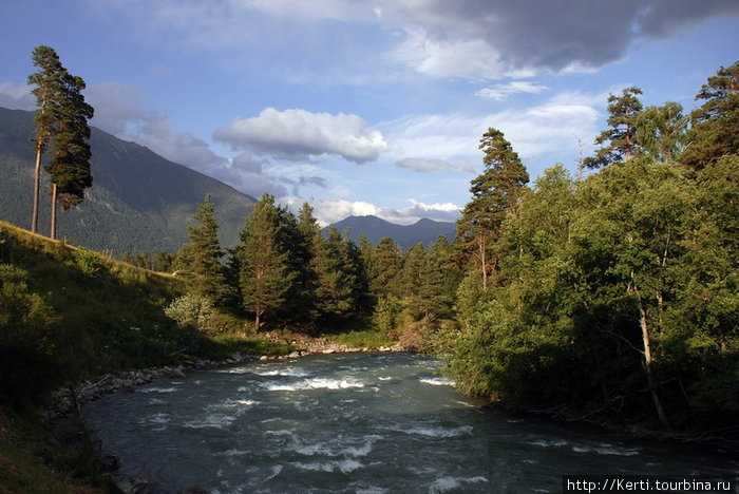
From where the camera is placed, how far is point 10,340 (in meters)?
17.1

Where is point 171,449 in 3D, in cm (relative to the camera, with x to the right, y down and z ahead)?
(-839, 857, 1914)

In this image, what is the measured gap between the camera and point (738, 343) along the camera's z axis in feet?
57.5

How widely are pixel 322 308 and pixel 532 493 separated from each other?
50.8 m

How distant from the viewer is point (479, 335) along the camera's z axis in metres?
26.5

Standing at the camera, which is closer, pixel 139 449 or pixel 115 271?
pixel 139 449

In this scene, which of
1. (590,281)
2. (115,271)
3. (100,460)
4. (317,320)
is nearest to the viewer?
(100,460)

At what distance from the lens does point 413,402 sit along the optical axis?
2877 centimetres

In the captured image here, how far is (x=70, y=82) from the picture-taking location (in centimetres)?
4778

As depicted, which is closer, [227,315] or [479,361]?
[479,361]

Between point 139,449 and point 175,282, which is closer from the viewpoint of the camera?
point 139,449

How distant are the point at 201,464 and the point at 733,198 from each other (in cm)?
2502

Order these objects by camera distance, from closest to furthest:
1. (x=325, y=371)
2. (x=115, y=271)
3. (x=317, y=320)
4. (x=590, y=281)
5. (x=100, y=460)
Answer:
(x=100, y=460), (x=590, y=281), (x=325, y=371), (x=115, y=271), (x=317, y=320)

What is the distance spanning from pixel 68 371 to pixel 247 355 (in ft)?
83.7

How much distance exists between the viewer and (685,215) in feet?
63.9

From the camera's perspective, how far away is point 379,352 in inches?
2360

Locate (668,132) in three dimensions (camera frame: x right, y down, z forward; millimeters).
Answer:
(23892, -9144, 36062)

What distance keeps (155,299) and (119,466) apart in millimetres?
36533

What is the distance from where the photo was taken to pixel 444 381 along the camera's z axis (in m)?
35.9

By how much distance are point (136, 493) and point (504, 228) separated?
26168 millimetres

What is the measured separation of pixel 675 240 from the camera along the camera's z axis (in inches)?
794

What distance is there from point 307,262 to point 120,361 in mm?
35699

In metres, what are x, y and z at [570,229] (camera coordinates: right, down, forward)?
(9.78, -0.85, 21.97)
